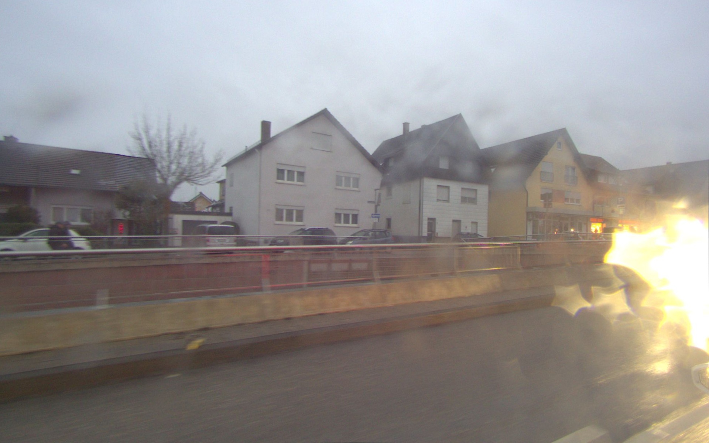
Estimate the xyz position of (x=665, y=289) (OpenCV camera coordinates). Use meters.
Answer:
(6.87, 1.40, 8.11)

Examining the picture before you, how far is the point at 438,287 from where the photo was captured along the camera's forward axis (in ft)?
22.9

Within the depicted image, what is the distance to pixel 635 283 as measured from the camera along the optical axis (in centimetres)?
943

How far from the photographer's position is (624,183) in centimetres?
2905

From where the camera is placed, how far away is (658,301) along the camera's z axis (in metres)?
7.52

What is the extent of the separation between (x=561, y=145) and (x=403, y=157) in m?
19.1

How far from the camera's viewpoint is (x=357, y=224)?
29062 millimetres

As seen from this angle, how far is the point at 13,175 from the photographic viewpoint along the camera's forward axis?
25.3 metres

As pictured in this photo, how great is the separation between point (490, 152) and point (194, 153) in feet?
136

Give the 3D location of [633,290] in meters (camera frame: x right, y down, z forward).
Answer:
(6.54, 1.51, 8.62)

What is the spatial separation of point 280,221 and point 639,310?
71.0 feet

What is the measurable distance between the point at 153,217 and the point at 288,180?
10.7 meters

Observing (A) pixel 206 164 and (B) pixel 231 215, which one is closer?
(A) pixel 206 164

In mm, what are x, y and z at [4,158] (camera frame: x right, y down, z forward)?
(-25890, -4634, 26657)

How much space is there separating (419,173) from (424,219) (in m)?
4.14

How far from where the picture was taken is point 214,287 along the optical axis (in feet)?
42.1

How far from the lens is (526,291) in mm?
7706

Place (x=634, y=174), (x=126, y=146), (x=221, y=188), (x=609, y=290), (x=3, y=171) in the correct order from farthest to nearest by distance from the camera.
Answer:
(x=221, y=188) > (x=634, y=174) > (x=3, y=171) > (x=126, y=146) > (x=609, y=290)

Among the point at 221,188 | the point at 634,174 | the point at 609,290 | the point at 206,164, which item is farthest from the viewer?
the point at 221,188

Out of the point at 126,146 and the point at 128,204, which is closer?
the point at 126,146

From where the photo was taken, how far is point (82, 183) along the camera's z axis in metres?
27.3

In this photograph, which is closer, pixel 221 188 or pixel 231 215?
pixel 231 215

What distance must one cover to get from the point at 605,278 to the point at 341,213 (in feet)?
67.5
